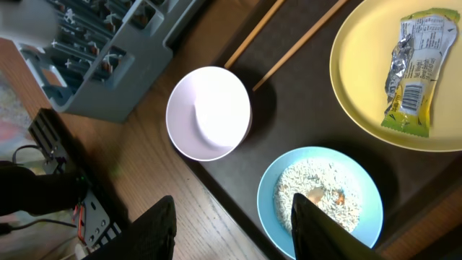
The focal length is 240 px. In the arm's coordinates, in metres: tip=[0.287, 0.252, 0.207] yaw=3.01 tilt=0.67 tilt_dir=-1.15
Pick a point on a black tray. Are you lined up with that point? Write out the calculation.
Black tray: pixel (300, 118)
Spot straight below the gripper: (292, 178)
Offset right in the picture ≈ 0.009 m
Offset up in the picture ≈ 0.074 m
Picture right, in the arm's axes = (cos(yaw), sin(yaw)) = (cos(3.01), sin(3.01)) = (-0.991, 0.131)
Picture up, in the arm's axes = (-sin(yaw), cos(yaw)) = (-0.131, -0.991)
Move = offset right · picture right + offset up · picture up = 0.009 · (-0.991, 0.131) + 0.074 · (-0.131, -0.991) = (-0.019, -0.072) m
Target = tip + move = (0.287, 0.252) + (-0.019, -0.072) = (0.268, 0.180) m
Distance to move = √((-0.019)² + (-0.072)²) = 0.074 m
Lined up (within 0.02 m)? 0.074 ≥ 0.02, so no
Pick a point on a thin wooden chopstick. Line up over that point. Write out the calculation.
Thin wooden chopstick: pixel (326, 18)
Spot straight below the gripper: (292, 178)
Offset right in the picture ≈ 0.045 m
Offset up in the picture ≈ 0.199 m
Picture right, in the arm's axes = (cos(yaw), sin(yaw)) = (cos(3.01), sin(3.01)) = (-0.991, 0.131)
Picture up, in the arm's axes = (-sin(yaw), cos(yaw)) = (-0.131, -0.991)
Move = offset right · picture right + offset up · picture up = 0.045 · (-0.991, 0.131) + 0.199 · (-0.131, -0.991) = (-0.071, -0.191) m
Target = tip + move = (0.287, 0.252) + (-0.071, -0.191) = (0.216, 0.061) m
Distance to move = √((-0.071)² + (-0.191)²) = 0.204 m
Lined up to begin with (within 0.02 m)? 0.204 ≥ 0.02, so no
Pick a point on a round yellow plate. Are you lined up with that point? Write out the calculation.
Round yellow plate: pixel (366, 40)
Spot straight below the gripper: (292, 178)
Offset right in the picture ≈ 0.087 m
Offset up in the picture ≈ 0.162 m
Picture right, in the arm's axes = (cos(yaw), sin(yaw)) = (cos(3.01), sin(3.01)) = (-0.991, 0.131)
Picture up, in the arm's axes = (-sin(yaw), cos(yaw)) = (-0.131, -0.991)
Move = offset right · picture right + offset up · picture up = 0.087 · (-0.991, 0.131) + 0.162 · (-0.131, -0.991) = (-0.107, -0.149) m
Target = tip + move = (0.287, 0.252) + (-0.107, -0.149) = (0.180, 0.103) m
Distance to move = √((-0.107)² + (-0.149)²) = 0.183 m
Lined up (within 0.02 m)? 0.183 ≥ 0.02, so no
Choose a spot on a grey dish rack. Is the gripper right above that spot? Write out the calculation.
Grey dish rack: pixel (106, 58)
Spot straight below the gripper: (292, 178)
Offset right in the picture ≈ -0.231 m
Offset up in the picture ≈ 0.155 m
Picture right, in the arm's axes = (cos(yaw), sin(yaw)) = (cos(3.01), sin(3.01)) = (-0.991, 0.131)
Picture up, in the arm's axes = (-sin(yaw), cos(yaw)) = (-0.131, -0.991)
Move = offset right · picture right + offset up · picture up = -0.231 · (-0.991, 0.131) + 0.155 · (-0.131, -0.991) = (0.209, -0.184) m
Target = tip + move = (0.287, 0.252) + (0.209, -0.184) = (0.496, 0.068) m
Distance to move = √(0.209² + (-0.184)²) = 0.278 m
Lined up (within 0.02 m)? 0.278 ≥ 0.02, so no
